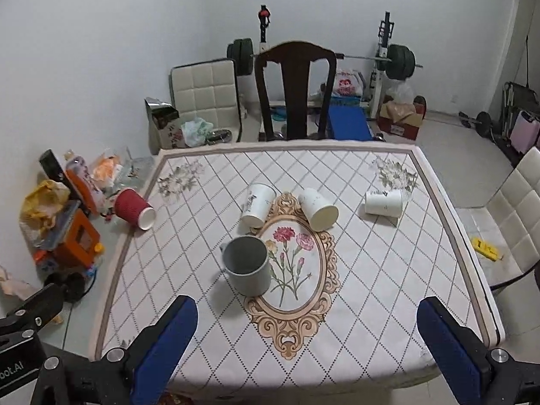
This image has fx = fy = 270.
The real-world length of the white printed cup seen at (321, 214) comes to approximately 10.2 cm.
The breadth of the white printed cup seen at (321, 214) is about 6.1 cm.
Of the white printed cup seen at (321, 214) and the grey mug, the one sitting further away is the white printed cup.
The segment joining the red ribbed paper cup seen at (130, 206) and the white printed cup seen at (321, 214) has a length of 47.5 cm.
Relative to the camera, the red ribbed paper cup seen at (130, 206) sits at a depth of 56.0 cm.
